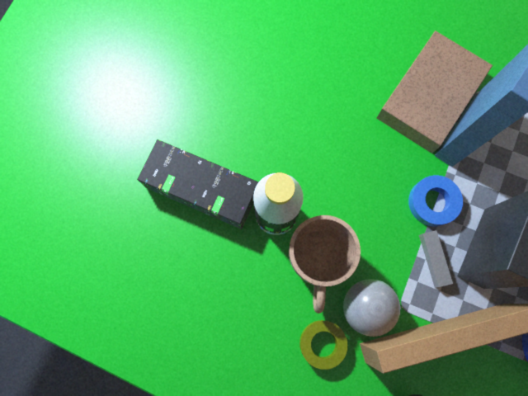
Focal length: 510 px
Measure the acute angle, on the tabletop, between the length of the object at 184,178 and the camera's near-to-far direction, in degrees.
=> 66
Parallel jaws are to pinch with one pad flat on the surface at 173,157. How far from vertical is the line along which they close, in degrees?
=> 0
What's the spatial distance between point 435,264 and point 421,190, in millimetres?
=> 95
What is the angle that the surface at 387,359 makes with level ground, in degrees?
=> 0
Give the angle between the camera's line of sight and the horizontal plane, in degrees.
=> 79
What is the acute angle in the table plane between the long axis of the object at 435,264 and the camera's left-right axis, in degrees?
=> 77
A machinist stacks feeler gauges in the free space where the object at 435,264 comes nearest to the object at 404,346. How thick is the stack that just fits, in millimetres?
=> 41
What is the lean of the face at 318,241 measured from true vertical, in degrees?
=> 90
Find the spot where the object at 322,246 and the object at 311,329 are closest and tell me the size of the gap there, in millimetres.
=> 16
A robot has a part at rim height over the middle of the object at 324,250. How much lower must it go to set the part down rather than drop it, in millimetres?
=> 70
